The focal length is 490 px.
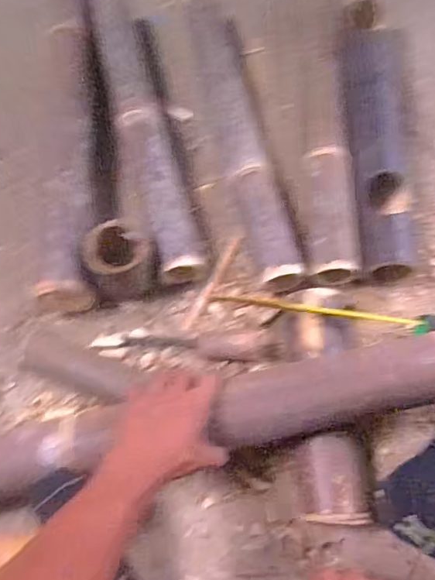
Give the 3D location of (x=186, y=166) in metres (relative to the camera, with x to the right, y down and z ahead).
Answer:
(-0.048, -0.196, 0.784)

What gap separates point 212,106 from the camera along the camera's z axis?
79.8 cm

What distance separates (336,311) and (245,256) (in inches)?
6.13

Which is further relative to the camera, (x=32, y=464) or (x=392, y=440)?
(x=392, y=440)

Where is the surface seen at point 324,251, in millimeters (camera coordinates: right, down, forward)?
(148, -54, 681)

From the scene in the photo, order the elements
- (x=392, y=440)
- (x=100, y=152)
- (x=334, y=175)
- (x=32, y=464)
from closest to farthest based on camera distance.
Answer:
1. (x=32, y=464)
2. (x=392, y=440)
3. (x=334, y=175)
4. (x=100, y=152)

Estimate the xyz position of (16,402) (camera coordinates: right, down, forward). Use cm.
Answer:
(-26.8, 15.0, 65.8)

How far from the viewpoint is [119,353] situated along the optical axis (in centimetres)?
67.5

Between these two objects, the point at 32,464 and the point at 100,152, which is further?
the point at 100,152

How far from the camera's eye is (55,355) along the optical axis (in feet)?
2.25

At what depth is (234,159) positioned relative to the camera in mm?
738

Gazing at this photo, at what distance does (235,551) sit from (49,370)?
0.34 m

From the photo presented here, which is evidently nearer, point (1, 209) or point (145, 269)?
point (145, 269)

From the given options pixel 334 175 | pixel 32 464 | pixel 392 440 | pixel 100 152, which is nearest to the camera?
pixel 32 464

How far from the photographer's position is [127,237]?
0.66m

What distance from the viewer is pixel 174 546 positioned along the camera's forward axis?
576 millimetres

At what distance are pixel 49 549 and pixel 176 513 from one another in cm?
28.1

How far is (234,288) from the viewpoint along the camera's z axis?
69.8cm

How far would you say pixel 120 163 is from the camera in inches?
30.33

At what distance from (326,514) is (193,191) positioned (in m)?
0.48

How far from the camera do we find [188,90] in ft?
2.76

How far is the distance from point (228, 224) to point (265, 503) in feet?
1.22

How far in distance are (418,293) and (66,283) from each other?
1.587ft
